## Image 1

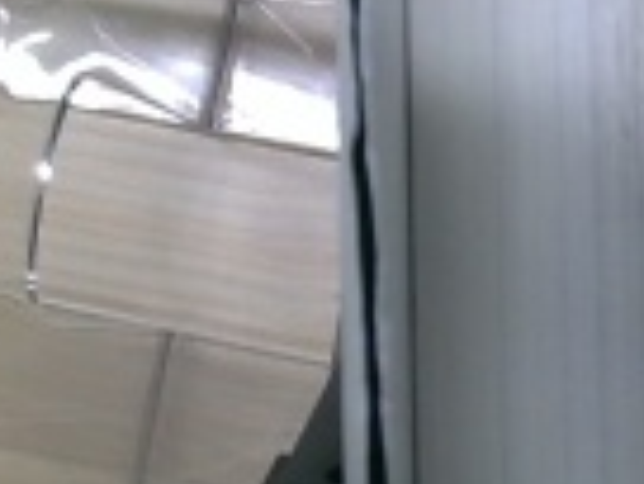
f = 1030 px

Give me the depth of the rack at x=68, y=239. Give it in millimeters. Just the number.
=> 309
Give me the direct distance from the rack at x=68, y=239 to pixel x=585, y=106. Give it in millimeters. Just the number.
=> 260
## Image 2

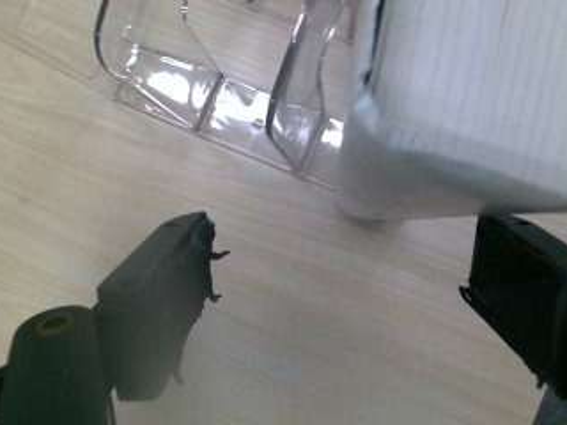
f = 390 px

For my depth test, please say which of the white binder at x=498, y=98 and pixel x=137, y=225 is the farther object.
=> pixel x=137, y=225
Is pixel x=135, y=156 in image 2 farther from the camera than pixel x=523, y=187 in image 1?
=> Yep
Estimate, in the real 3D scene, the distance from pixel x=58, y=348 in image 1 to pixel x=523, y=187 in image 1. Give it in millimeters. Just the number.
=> 260
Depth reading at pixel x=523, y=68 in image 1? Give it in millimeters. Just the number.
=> 64
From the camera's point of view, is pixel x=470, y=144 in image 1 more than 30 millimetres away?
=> Yep
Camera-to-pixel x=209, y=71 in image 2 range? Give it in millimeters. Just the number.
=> 284
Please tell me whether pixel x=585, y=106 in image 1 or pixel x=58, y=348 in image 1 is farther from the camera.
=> pixel x=58, y=348 in image 1
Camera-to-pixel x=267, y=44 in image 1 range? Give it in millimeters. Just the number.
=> 297
